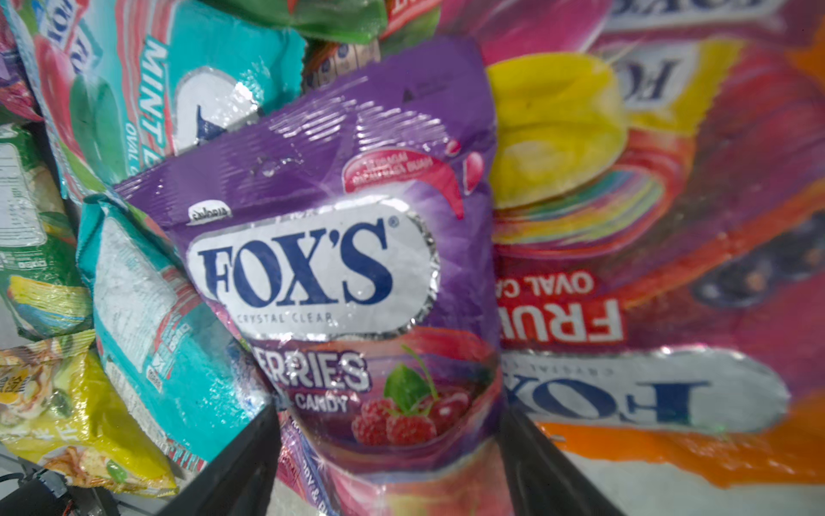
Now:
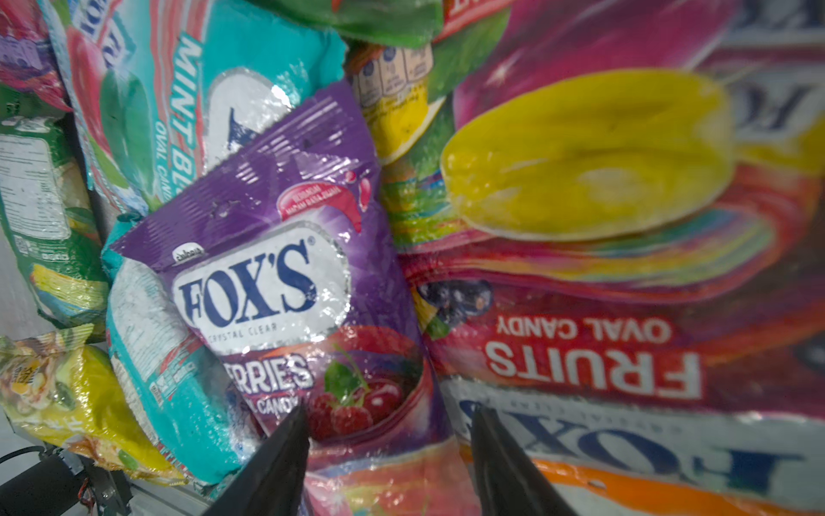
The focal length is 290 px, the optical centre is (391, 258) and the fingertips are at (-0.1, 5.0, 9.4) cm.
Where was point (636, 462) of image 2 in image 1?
[583, 409]
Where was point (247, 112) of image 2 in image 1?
[214, 109]
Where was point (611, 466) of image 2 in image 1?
[564, 416]
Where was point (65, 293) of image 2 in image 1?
[46, 302]
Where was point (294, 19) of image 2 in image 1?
[254, 21]
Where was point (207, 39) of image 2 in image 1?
[172, 41]
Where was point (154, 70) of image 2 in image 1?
[122, 73]
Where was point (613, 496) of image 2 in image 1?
[573, 448]
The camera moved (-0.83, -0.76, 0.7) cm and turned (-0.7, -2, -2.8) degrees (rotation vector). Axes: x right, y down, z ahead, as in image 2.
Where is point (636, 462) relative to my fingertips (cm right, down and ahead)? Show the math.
In image 1: (583, 409)
Lens distortion: small
Corrected for the turn = (583, 409) rotated by (0.7, 2, 2.8) degrees = (589, 418)
Disparity in x = 589 - 636 = -47 px
Pixels from centre = 589 - 391 = 198 px
Depth = (focal length * move right - pixels from centre * move ahead) / disparity = (290 * (-0.83) - 198 * 0.7) / (-47) = (-240.7 - 138.6) / (-47) = -379.3 / (-47) = 8.1 cm
Right of the camera: about 6.9 cm
Down from the camera: about 5.3 cm
Offset = (right, down, depth) - fingertips = (6.9, 5.3, 8.1) - (-0.1, 5.0, 9.4) = (7.0, 0.3, -1.3) cm
Between the fingers? no
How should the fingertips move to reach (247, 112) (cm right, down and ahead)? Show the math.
In image 1: (214, 109)
Lens distortion: small
Corrected for the turn = (214, 109) rotated by (0.7, 2, 2.8) degrees = (234, 99)
Disparity in x = 234 - 247 = -13 px
Pixels from centre = 234 - 391 = -157 px
Depth = (focal length * move right - pixels from centre * move ahead) / disparity = (290 * (-0.83) - (-157) * 0.7) / (-13) = (-240.7 - (-109.9)) / (-13) = -130.8 / (-13) = 10.1 cm
Right of the camera: about -5.0 cm
Down from the camera: about -4.8 cm
Offset = (right, down, depth) - fingertips = (-5.0, -4.8, 10.1) - (-0.1, 5.0, 9.4) = (-4.9, -9.8, 0.7) cm
Between the fingers? no
